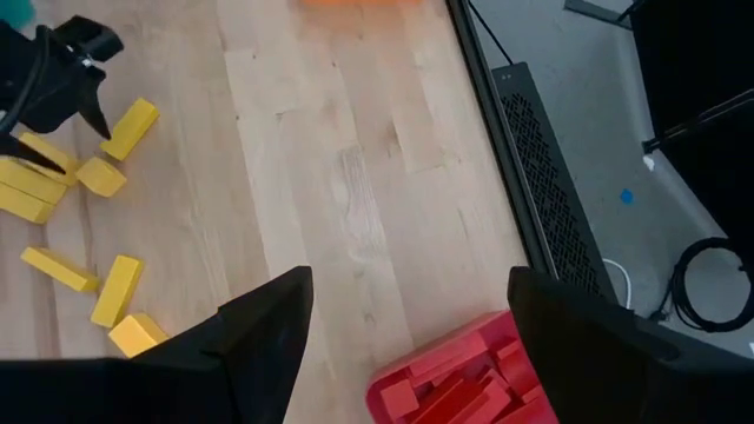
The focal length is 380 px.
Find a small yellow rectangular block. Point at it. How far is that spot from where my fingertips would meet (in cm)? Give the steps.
Where the fingertips would meet: pixel (415, 278), depth ≈ 10.9 cm
Small yellow rectangular block: pixel (121, 282), depth ≈ 41.3 cm
Ahead = object depth − fingertip depth = 41.3 − 10.9 = 30.4 cm
Right of the fingertips ≈ -29.2 cm
Down from the fingertips ≈ 5.6 cm
Distance = √(ahead² + right² + down²) = √(30.4² + (-29.2)² + 5.6²) = 42.5 cm
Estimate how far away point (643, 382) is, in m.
0.060
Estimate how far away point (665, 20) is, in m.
1.299
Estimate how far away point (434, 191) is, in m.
0.464
